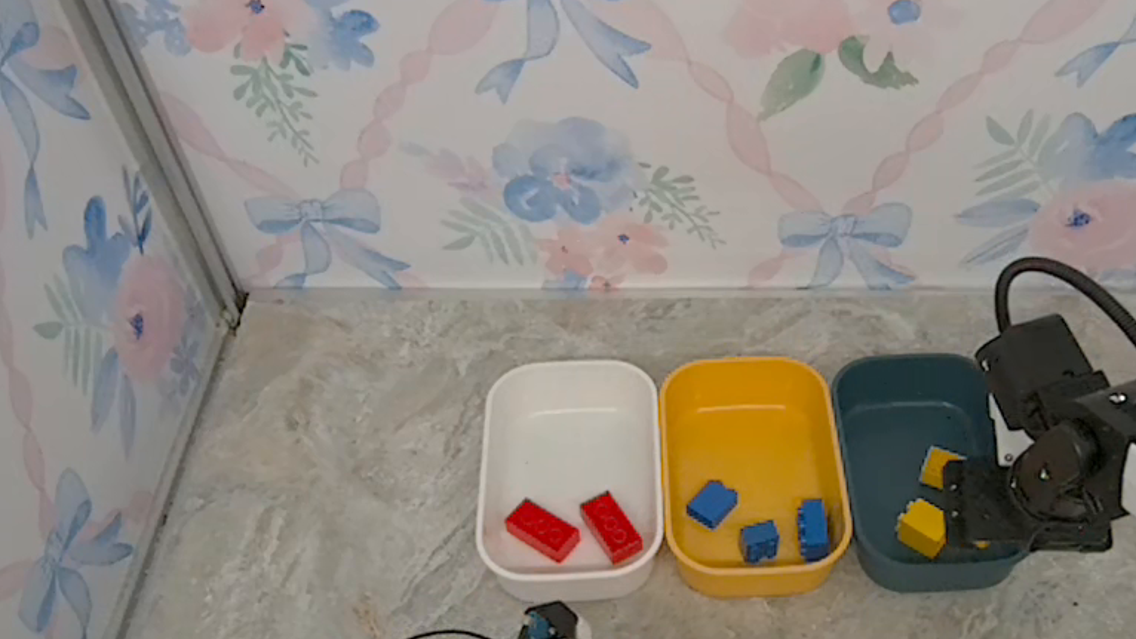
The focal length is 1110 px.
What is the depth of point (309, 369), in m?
1.171
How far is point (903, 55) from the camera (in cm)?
104.5
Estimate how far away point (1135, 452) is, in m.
0.623
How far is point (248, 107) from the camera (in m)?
1.078
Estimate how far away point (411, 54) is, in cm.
104.0
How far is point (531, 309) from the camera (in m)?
1.223
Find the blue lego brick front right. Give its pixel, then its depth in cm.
(717, 500), 104.9 cm
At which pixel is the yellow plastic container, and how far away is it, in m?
(755, 478), 1.062 m
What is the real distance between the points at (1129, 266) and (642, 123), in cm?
57.2
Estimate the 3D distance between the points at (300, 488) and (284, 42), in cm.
42.1
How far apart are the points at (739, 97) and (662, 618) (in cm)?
50.4
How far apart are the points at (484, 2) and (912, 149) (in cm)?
44.2
